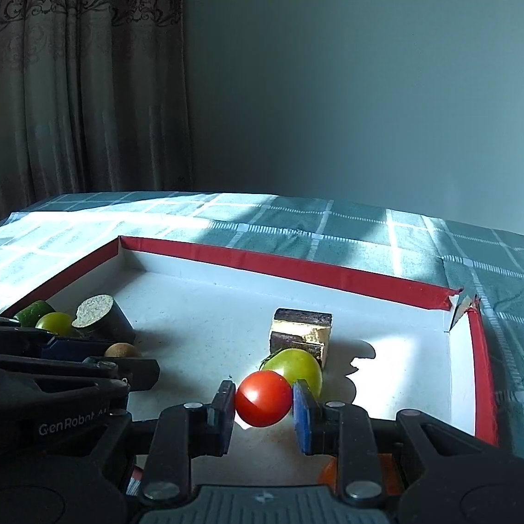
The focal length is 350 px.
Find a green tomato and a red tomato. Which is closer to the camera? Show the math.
Green tomato: pixel (297, 368), depth ≈ 17.3 cm
Red tomato: pixel (263, 398), depth ≈ 13.2 cm
Comparison: 13.2 < 17.3
Closer to the camera: red tomato
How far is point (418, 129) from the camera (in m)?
0.795
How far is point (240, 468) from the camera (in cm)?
15.6
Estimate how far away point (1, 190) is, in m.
0.722
